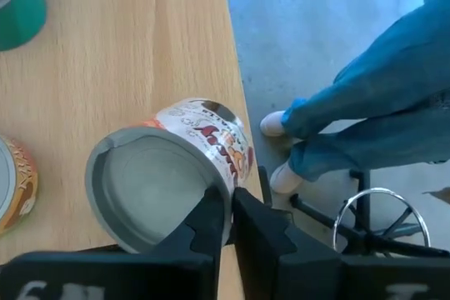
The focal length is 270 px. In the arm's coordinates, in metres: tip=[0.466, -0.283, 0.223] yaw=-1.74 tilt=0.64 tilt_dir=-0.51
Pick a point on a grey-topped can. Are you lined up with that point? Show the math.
Grey-topped can: at (168, 180)
Going straight down, the gripper lands at: (189, 208)
Gap right in the picture ≈ -0.021 m
Gap up in the picture ≈ 0.010 m
Picture right, in the arm's axes = (cos(yaw), sin(yaw)) = (cos(-1.74), sin(-1.74)) = (-0.168, -0.986)
Picture up, in the arm's axes = (-sin(yaw), cos(yaw)) = (0.986, -0.168)
Move = gap right × picture right + gap up × picture up = -0.021 × (-0.168, -0.986) + 0.010 × (0.986, -0.168) = (0.013, 0.019) m
Goal = tip + move = (0.466, -0.283) + (0.013, 0.019) = (0.479, -0.264) m
Distance to move = √(0.013² + 0.019²) = 0.023 m
Lined up (within 0.02 m)? 0.023 ≥ 0.02, so no
